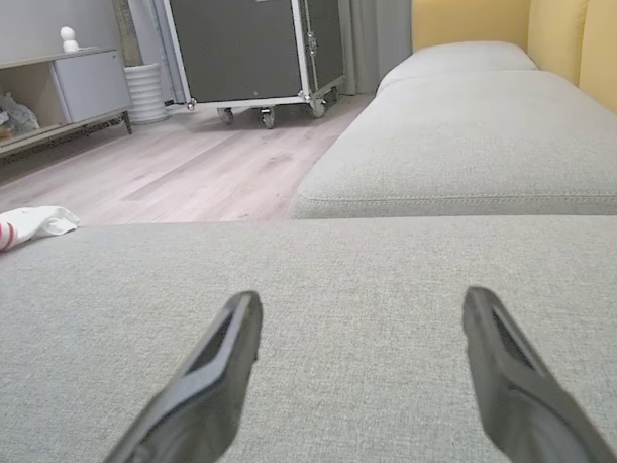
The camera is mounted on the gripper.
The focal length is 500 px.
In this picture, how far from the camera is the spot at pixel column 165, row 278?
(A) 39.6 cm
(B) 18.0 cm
A
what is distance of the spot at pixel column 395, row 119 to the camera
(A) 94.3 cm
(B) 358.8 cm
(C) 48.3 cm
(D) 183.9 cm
A
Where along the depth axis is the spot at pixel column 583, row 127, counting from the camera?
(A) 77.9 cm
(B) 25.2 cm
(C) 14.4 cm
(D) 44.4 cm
A
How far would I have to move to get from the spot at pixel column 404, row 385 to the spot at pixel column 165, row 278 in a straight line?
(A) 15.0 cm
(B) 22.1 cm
B
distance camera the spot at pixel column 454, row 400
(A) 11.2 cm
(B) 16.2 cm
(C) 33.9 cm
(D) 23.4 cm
D
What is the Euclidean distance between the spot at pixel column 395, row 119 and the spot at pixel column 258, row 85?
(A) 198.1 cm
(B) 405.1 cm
A
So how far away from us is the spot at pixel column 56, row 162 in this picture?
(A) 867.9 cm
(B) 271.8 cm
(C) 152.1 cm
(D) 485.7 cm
B
